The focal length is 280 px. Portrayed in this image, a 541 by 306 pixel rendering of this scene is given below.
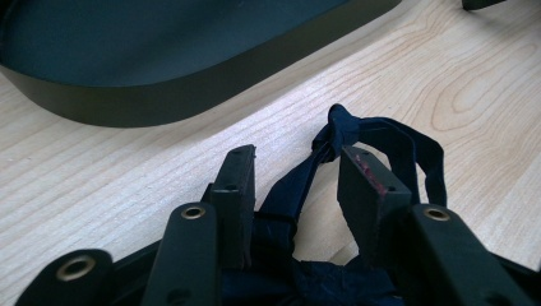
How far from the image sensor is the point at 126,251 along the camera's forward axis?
0.11 metres

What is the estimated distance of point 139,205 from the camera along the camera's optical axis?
118 millimetres

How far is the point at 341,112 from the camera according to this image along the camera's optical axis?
0.416ft

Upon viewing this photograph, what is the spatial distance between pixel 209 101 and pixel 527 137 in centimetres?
18.0

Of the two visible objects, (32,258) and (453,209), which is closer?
(32,258)

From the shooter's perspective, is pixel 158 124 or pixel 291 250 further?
pixel 158 124

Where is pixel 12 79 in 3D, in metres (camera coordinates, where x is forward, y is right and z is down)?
(0.120, -0.113, -0.032)

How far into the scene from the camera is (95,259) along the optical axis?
0.06 m

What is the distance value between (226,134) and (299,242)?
6.2cm

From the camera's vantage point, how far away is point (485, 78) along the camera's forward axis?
0.583ft

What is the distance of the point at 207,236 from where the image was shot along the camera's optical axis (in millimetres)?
60

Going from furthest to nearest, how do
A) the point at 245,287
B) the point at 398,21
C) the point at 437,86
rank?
1. the point at 398,21
2. the point at 437,86
3. the point at 245,287

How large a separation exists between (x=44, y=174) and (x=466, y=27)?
0.27 meters

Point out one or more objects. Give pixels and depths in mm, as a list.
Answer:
- knot (331,135): 123 mm

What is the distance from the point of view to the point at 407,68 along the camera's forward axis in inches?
6.86

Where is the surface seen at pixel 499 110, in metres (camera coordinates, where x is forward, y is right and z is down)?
(0.166, 0.138, -0.026)

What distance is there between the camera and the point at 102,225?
0.11 metres
